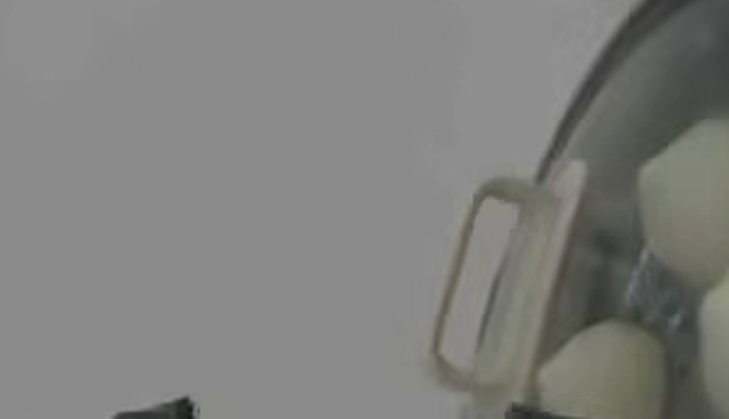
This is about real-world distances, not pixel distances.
Q: what is distance between the spot at pixel column 722, row 169 and the spot at pixel column 240, row 254
Roughly is fine.
A: Around 41 cm, point to point.
Q: How far away does the spot at pixel column 101, row 259 sit from the point where this was shot? Roughly is fine.
A: It's 64 cm away.
Q: Would the spot at pixel column 101, row 64 be more than 40 cm from the camera in this shot? (yes/no)
A: yes
Q: What's the camera depth reading for the spot at pixel column 386, row 13? Roughly is fine.
A: Looks like 71 cm.
